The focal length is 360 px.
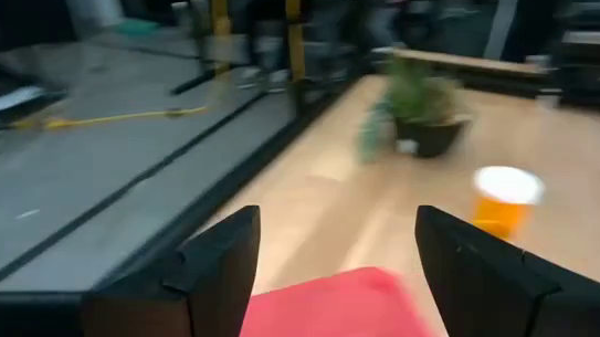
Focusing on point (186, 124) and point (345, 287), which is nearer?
point (345, 287)

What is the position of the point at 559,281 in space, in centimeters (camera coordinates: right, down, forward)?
(4.5, 2.0, 6.1)

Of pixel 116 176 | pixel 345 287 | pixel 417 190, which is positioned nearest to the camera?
pixel 345 287

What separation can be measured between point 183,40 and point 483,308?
13.694ft

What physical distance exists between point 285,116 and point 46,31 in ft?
7.756

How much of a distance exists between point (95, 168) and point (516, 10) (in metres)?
1.947

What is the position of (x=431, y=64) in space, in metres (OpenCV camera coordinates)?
(0.255, -0.202, 0.682)

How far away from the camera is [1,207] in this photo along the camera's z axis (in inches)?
65.57

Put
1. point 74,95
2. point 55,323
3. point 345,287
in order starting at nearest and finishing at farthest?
point 55,323
point 345,287
point 74,95

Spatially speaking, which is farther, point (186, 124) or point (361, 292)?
point (186, 124)

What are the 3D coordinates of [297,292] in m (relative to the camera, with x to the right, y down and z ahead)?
(-0.001, 0.078, 0.227)

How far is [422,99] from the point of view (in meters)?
0.390

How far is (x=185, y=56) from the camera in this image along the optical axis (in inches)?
132.98

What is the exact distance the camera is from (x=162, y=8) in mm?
3904

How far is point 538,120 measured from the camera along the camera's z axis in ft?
1.682

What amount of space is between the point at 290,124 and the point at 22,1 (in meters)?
3.423

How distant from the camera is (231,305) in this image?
0.231ft

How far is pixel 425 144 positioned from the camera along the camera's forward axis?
16.62 inches

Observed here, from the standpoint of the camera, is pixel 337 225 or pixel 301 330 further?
pixel 337 225

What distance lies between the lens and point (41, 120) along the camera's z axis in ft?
7.719

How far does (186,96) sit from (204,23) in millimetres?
782

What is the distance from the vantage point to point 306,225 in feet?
1.178

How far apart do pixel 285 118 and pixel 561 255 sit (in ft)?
6.589
